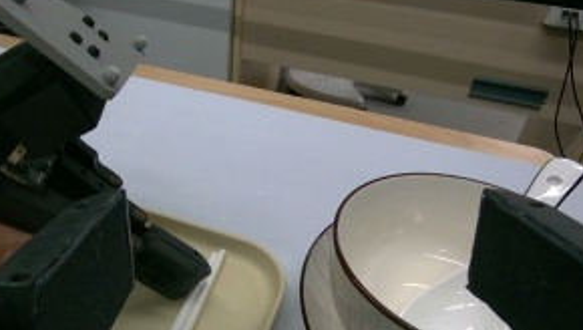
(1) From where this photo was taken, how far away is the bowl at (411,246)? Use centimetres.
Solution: about 22 cm
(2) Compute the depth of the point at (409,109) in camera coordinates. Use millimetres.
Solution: about 1993 mm
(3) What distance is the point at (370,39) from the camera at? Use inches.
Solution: about 54 in
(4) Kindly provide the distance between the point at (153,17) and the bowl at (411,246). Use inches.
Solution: about 59 in
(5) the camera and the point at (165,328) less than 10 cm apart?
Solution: no
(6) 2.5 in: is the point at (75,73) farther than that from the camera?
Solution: yes
